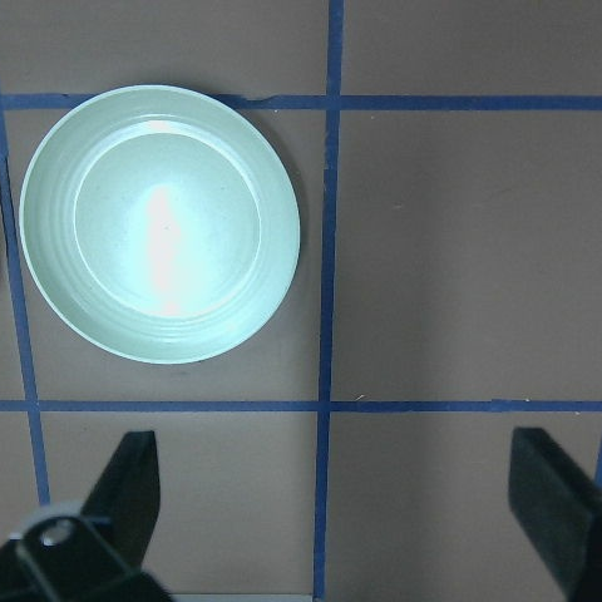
In this wrist-cam shot, should you move up or down to point straight at the plate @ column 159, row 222?
Seen from the hand camera, aiming at the plate calls for a shift up.
Give me the range from the camera to the plate. Report lengths in inches.
From the lens, the plate is about 17.0 in away.
Is the plate positioned to the left or right of the gripper in this frame?
Relative to the gripper, the plate is on the left.
